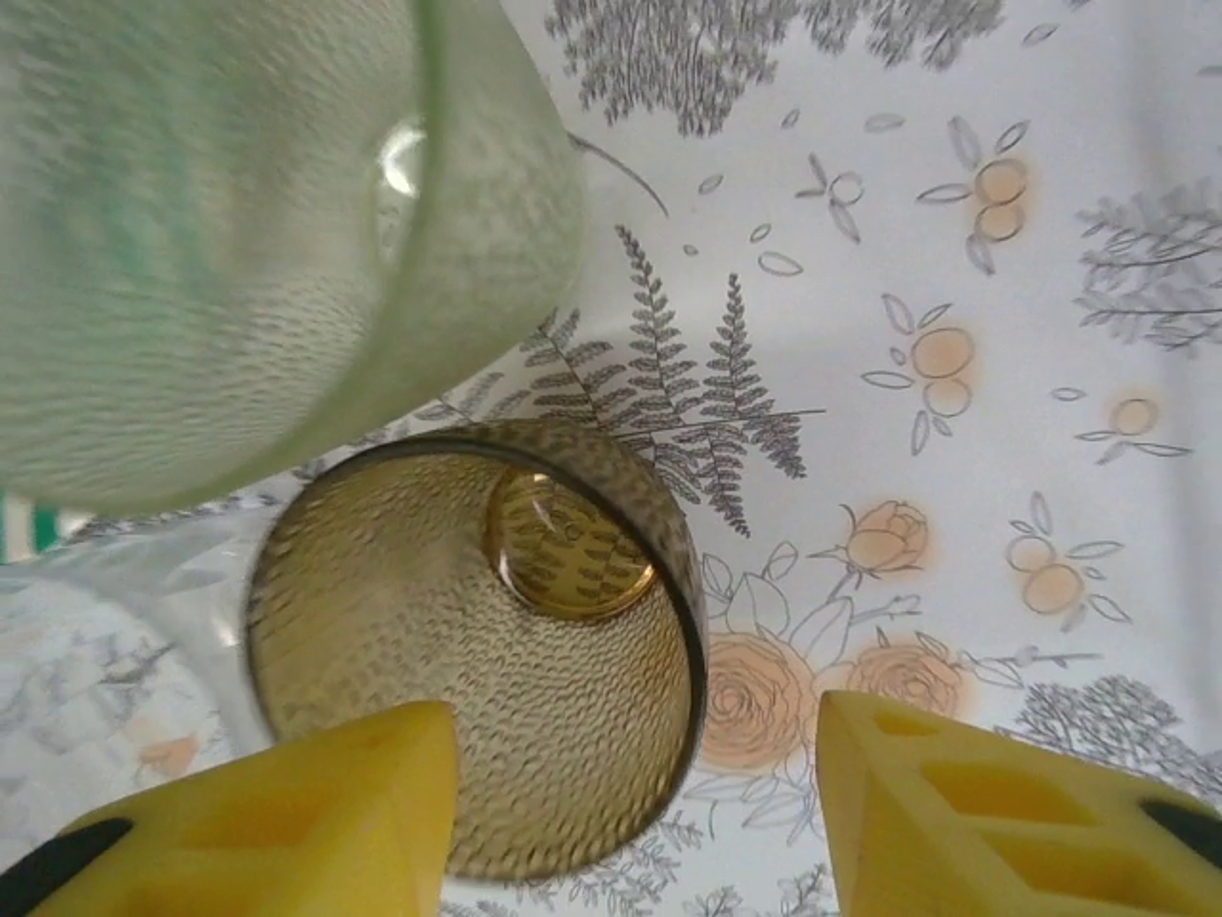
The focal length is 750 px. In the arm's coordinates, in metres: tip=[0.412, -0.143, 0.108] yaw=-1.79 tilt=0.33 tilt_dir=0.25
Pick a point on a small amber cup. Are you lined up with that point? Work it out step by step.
Small amber cup: pixel (478, 660)
Where the gripper would land: (686, 537)
Gap right in the picture: about -0.046 m
Gap up in the picture: about -0.023 m
Picture right, in the arm's axes = (cos(yaw), sin(yaw)) = (cos(-1.79), sin(-1.79)) = (-0.217, -0.976)
Picture up, in the arm's axes = (-sin(yaw), cos(yaw)) = (0.976, -0.217)
Move = gap right * picture right + gap up * picture up = -0.046 * (-0.217, -0.976) + (-0.023) * (0.976, -0.217) = (-0.012, 0.050) m
Target = tip + move = (0.412, -0.143) + (-0.012, 0.050) = (0.400, -0.093) m
Length of the move = sqrt((-0.012)^2 + 0.050^2) = 0.051 m
Lined up (within 0.02 m)? 0.051 >= 0.02, so no
